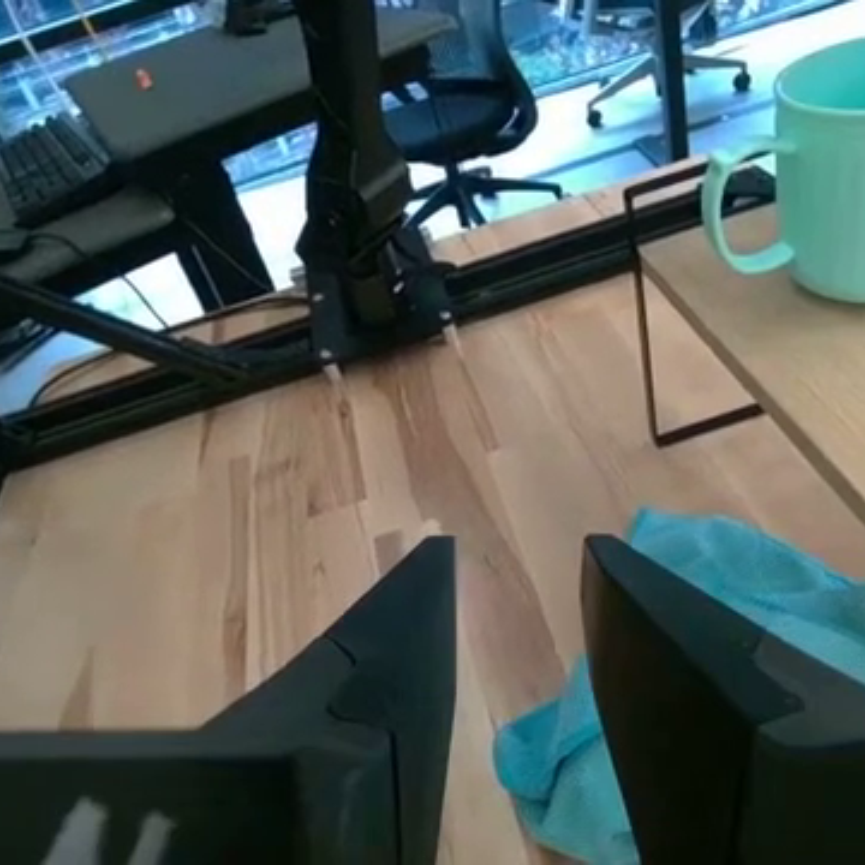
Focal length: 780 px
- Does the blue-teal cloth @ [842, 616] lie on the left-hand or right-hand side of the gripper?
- right
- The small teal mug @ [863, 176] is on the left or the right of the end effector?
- right
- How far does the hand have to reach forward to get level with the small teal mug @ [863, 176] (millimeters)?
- 222 mm
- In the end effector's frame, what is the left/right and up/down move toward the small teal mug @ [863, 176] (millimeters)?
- right 148 mm, up 45 mm
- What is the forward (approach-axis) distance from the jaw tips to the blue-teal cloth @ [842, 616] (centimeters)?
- 22.0 cm
